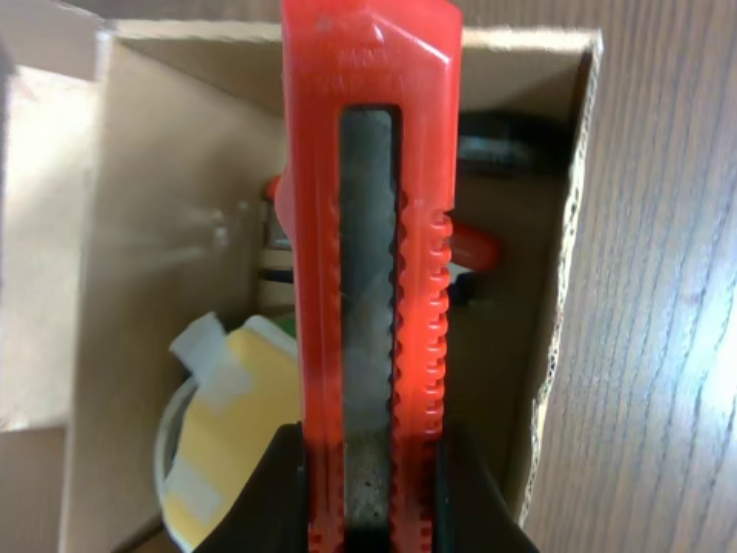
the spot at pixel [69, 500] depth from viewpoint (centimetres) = 17
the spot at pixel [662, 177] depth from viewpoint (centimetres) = 19
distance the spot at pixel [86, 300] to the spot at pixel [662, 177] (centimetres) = 21
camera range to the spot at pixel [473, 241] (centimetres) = 19
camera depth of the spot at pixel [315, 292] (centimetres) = 8
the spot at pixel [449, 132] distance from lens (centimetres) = 8
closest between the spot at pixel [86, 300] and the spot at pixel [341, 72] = spot at pixel [341, 72]
